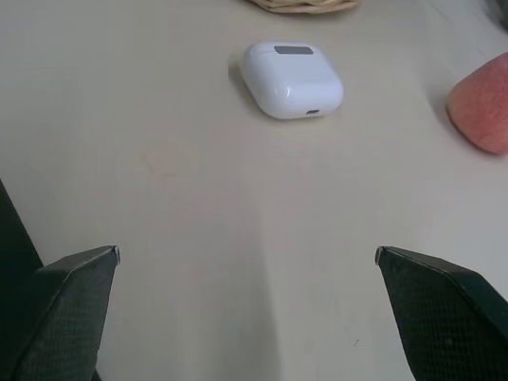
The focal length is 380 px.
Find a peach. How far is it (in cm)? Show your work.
Position in the image: (494, 103)
Edges: (489, 62), (489, 152)
Apparent size = 152 − 62 = 90 px
True size ≈ 5.8 cm
Distance = focal length × true size ÷ apparent size = 380 × 5.8 ÷ 90 = 24.5 cm
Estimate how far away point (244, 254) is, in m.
0.159
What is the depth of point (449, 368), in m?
0.070
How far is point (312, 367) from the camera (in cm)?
13.9
